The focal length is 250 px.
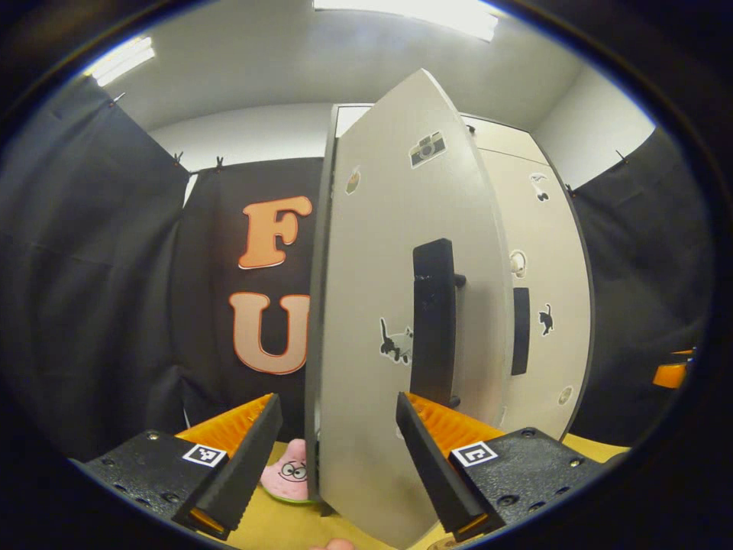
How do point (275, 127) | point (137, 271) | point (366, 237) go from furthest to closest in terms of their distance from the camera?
point (275, 127), point (137, 271), point (366, 237)

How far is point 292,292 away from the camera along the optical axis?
0.764 m

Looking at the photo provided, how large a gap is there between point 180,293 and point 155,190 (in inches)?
17.37

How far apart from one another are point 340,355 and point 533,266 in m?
0.328

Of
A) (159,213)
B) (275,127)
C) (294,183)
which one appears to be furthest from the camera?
(275,127)

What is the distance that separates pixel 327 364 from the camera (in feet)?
0.950

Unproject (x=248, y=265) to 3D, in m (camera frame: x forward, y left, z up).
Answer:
(0.759, 0.399, 0.038)

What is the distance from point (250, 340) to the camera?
2.375 feet

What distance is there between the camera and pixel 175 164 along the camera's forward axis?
26.71 inches

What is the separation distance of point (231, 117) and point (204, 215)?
1.393 meters

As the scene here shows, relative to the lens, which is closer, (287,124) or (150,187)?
(150,187)

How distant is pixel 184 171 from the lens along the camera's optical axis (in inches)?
29.36

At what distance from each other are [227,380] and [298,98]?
2.155 metres

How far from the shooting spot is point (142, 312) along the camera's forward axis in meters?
0.498

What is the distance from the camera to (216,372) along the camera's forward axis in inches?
26.81

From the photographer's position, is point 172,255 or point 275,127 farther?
point 275,127

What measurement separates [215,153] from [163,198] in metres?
0.903

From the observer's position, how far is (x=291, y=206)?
0.810 metres

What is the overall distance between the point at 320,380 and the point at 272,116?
76.99 inches

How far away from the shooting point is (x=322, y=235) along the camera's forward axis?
33.8 cm

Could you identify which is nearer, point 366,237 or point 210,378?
point 366,237

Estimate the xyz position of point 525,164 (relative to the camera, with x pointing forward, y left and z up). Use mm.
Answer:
(391, -350, 266)

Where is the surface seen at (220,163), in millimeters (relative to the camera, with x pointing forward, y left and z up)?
(843, 638, 580)
